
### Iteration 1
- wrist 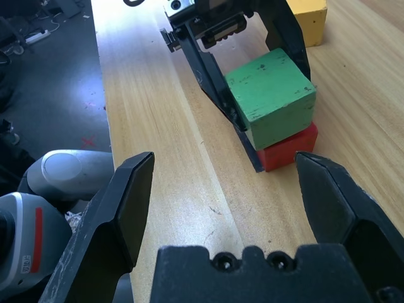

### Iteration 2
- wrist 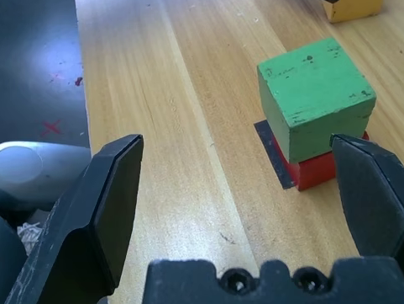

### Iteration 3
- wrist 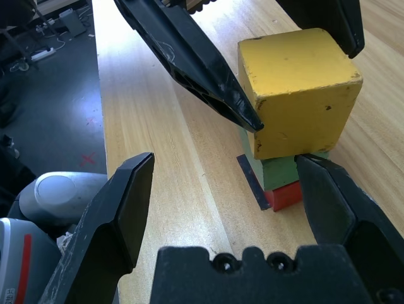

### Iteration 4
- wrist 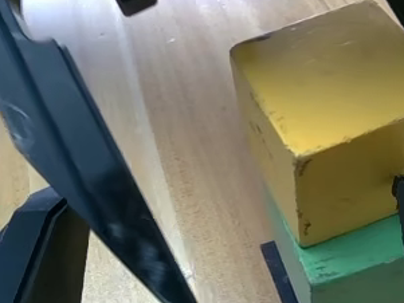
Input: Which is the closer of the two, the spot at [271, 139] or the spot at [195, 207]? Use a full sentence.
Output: Between the spot at [271, 139] and the spot at [195, 207], the lens is nearest to the spot at [271, 139].
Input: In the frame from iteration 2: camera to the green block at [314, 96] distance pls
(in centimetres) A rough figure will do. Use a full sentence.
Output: Along the camera's viewing axis, the green block at [314, 96] is 15 cm out.
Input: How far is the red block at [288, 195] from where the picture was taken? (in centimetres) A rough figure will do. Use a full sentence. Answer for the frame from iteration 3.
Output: The range from the camera to the red block at [288, 195] is 17 cm.
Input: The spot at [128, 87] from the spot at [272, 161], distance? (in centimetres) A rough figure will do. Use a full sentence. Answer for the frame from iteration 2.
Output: The spot at [128, 87] and the spot at [272, 161] are 14 cm apart.
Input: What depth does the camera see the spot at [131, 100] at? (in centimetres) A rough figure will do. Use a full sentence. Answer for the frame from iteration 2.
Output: The distance between the lens and the spot at [131, 100] is 28 cm.
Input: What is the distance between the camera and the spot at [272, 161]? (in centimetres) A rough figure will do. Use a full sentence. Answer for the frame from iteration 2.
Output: The camera sees the spot at [272, 161] at a depth of 22 cm.
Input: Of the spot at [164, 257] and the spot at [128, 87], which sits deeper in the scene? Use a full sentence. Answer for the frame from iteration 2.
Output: In terms of distance to the camera, between the spot at [164, 257] and the spot at [128, 87] the larger belongs to the spot at [128, 87].
